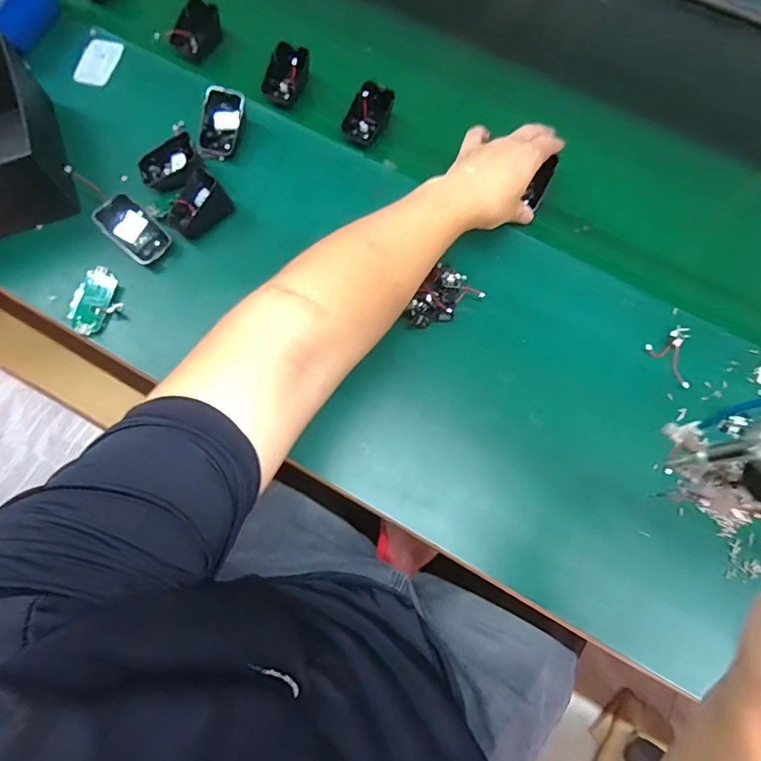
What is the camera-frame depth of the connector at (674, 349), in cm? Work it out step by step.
Edges: (683, 326), (683, 388)
Real size parallel to the image plane ≈ 6.4 cm
Size in pixels = 388 - 326 = 62 px
Focal length ≈ 460 px
Distance from the camera = focal length × real size / size in pixels = 460 × 6.4 / 62 = 47.5 cm
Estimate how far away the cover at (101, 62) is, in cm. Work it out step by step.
Edges: (109, 39), (88, 86)
Real size parallel to the image plane ≈ 6.4 cm
Size in pixels = √((109 - 88)² + (86 - 39)²) = 51 px
Distance from the camera = focal length × real size / size in pixels = 460 × 6.4 / 51 = 57.7 cm
